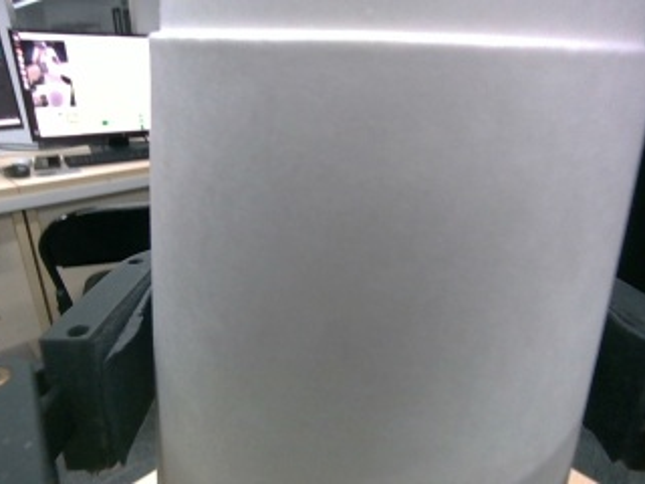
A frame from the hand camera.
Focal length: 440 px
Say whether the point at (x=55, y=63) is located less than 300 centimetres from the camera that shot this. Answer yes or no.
yes
